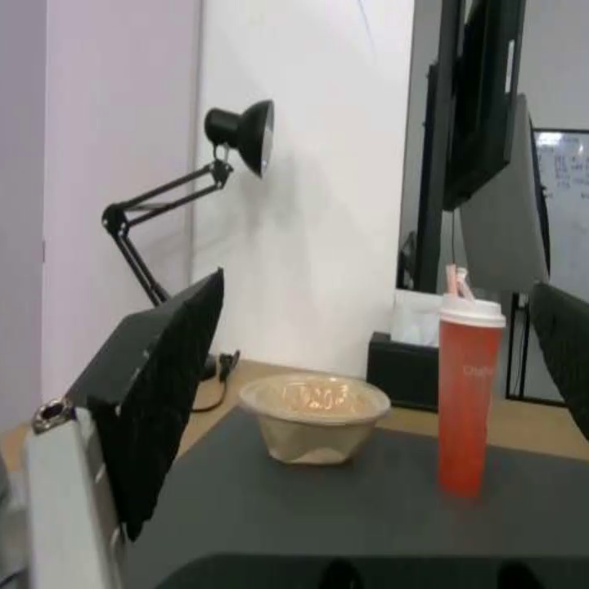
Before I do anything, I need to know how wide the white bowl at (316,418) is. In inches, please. That'd be about 6.3 in.
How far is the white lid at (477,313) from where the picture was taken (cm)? Approximately 48.6 cm.
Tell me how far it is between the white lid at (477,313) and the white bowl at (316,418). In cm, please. It's about 22.2 cm.
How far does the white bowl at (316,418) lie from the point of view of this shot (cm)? Roughly 50.8 cm.
